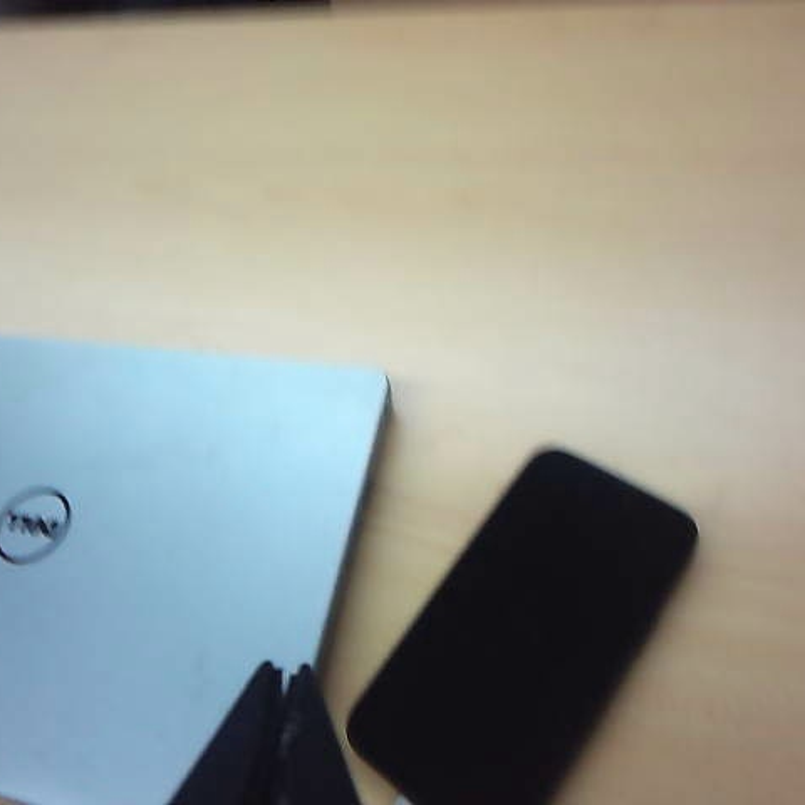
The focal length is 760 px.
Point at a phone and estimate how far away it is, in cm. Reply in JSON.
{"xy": [478, 711], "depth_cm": 30.4}
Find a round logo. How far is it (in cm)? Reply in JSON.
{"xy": [32, 524], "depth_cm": 38.3}
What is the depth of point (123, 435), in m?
0.40
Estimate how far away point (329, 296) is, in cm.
46.4
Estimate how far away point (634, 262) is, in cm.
43.5
